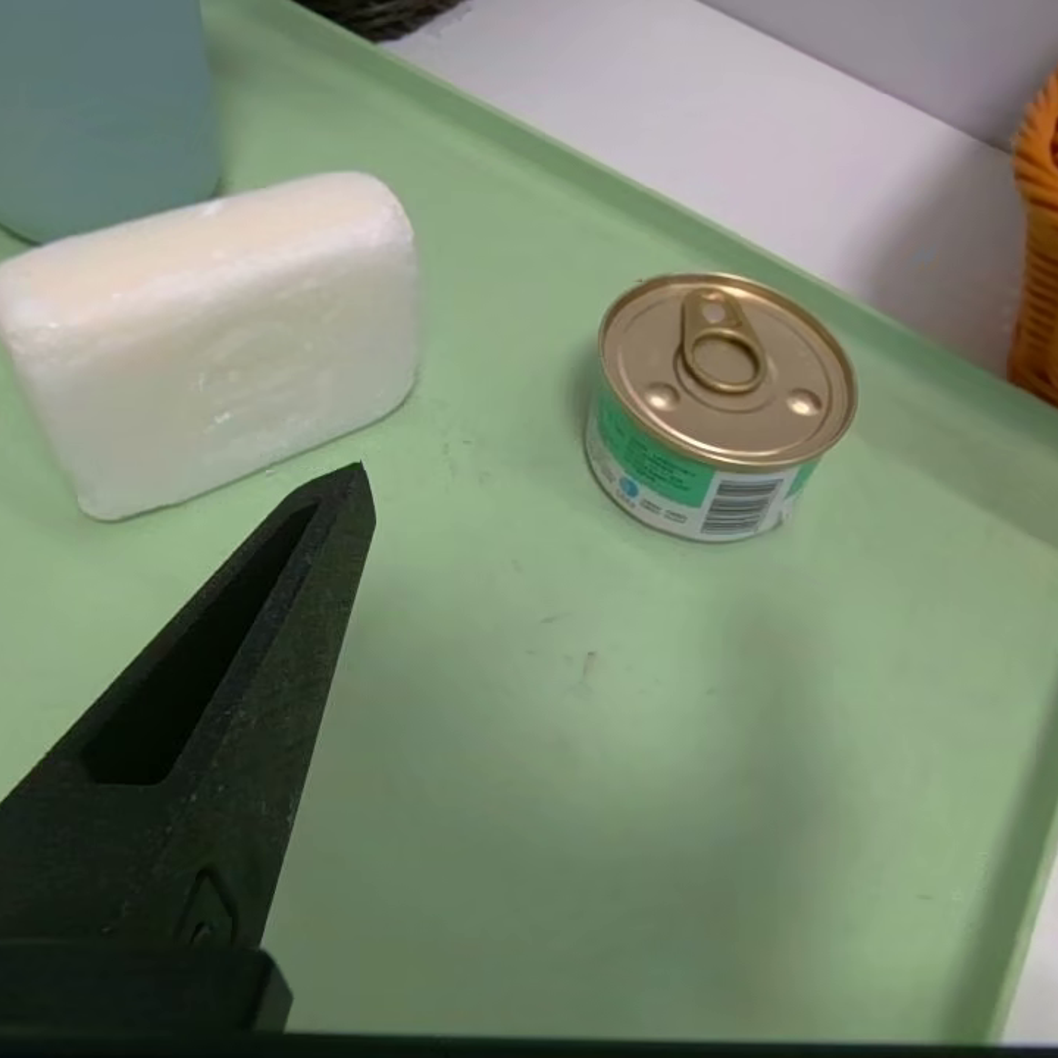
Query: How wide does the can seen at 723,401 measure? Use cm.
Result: Something like 6.2 centimetres.
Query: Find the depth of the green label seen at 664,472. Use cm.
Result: Depth: 22.8 centimetres.
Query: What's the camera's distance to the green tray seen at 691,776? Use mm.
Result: Roughly 208 millimetres from the viewpoint.
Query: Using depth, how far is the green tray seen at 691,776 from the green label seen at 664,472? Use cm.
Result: Best guess: 7.1 centimetres.
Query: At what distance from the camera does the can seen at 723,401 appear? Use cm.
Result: Its depth is about 23.2 centimetres.
